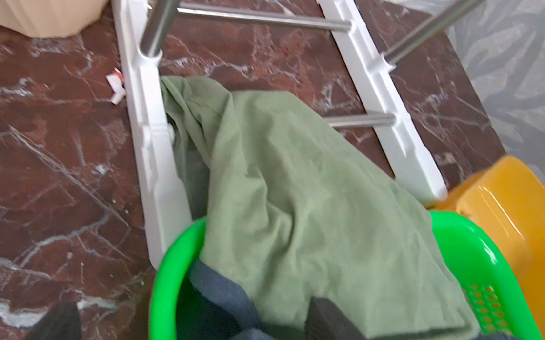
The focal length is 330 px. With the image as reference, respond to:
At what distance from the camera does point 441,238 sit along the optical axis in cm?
40.6

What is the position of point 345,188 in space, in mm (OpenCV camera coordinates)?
(57, 13, 305)

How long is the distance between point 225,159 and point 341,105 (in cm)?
31.9

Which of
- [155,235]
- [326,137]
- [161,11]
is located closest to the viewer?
[161,11]

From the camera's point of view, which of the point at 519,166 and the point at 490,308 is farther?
the point at 519,166

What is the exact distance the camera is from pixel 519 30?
77.8 cm

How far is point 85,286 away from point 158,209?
8.6 cm

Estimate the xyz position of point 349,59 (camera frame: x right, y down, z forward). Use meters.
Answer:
(0.118, -0.170, 0.559)

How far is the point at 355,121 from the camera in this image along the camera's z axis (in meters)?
0.47

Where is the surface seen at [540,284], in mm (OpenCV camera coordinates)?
(345, 137, 561)

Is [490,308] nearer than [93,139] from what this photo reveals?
No

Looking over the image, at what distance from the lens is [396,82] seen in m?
0.63

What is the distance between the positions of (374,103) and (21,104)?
47.2 centimetres

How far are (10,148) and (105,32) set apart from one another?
0.17m

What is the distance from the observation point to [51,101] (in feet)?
0.93

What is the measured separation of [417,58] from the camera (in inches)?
27.71

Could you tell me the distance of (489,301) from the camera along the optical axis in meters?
0.42

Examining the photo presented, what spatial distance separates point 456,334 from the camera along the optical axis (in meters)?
0.28

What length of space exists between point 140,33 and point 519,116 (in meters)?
0.77

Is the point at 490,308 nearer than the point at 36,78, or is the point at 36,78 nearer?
the point at 36,78

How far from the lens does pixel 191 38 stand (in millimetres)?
412

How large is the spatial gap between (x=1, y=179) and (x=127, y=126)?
12.6 centimetres

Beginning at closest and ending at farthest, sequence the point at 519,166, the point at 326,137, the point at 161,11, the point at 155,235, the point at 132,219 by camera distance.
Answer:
the point at 161,11
the point at 155,235
the point at 132,219
the point at 326,137
the point at 519,166
